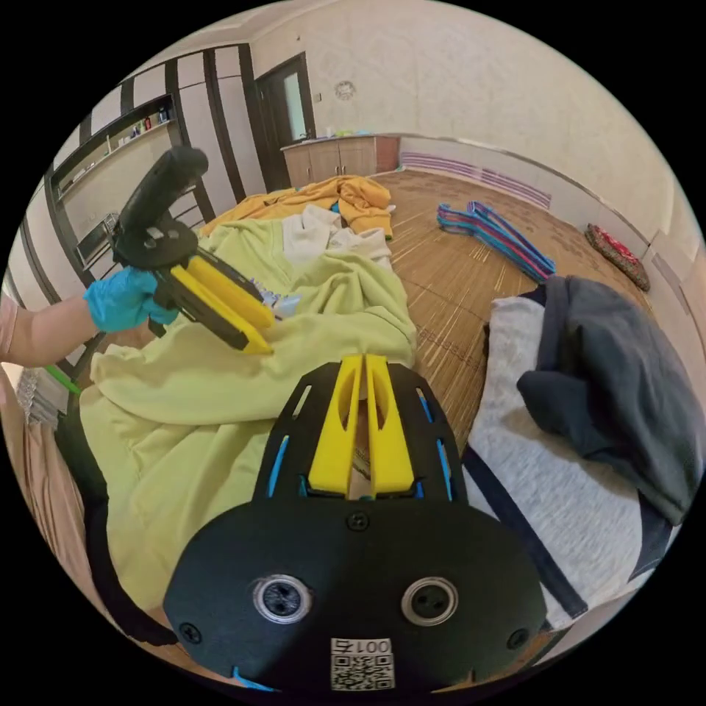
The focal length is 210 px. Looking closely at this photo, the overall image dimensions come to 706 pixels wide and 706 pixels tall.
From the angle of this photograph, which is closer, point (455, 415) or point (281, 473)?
point (281, 473)

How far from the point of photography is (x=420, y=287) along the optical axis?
0.380 m

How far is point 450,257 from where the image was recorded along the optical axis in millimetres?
454

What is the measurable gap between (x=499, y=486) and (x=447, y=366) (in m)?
0.199

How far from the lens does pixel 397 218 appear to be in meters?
0.615

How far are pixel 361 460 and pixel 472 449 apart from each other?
116 millimetres

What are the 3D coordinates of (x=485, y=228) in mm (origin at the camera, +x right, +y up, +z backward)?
(396, 399, -485)

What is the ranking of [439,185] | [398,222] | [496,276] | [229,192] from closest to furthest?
[496,276], [398,222], [439,185], [229,192]

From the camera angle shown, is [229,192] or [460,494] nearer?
[460,494]

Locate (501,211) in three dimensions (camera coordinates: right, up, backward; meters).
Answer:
(0.811, 0.819, -0.801)

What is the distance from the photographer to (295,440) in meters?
0.071

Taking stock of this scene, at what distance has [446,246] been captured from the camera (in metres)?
0.487

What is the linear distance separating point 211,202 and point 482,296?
356.6cm

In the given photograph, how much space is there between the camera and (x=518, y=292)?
381 mm

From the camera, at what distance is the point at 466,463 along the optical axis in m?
0.129

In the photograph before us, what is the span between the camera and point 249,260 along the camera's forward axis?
40.9 cm

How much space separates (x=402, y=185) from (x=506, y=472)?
152.4 centimetres

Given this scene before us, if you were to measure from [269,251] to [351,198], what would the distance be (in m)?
0.340

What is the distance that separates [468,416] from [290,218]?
57.9cm

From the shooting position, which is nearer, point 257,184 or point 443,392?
point 443,392

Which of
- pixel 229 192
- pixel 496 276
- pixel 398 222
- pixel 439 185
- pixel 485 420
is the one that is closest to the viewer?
pixel 485 420

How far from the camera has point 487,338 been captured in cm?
30.4

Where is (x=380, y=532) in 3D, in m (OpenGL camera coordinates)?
(0.006, -0.044, -0.041)
